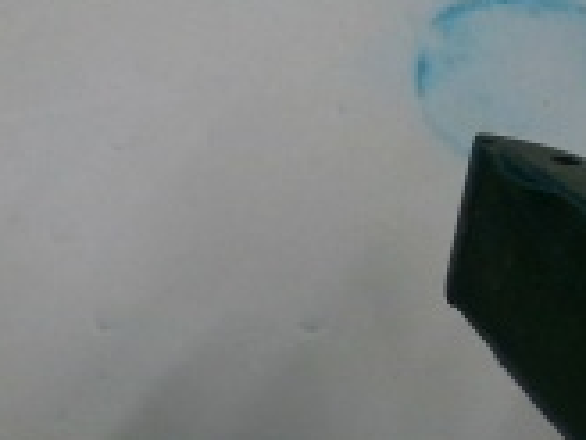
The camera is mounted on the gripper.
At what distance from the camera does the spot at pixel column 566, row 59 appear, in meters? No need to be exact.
Depth: 0.17 meters.

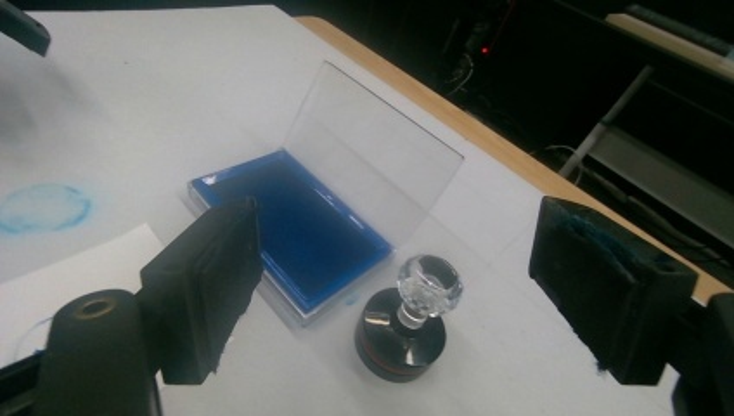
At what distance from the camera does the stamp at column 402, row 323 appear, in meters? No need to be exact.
Depth: 0.21 meters.

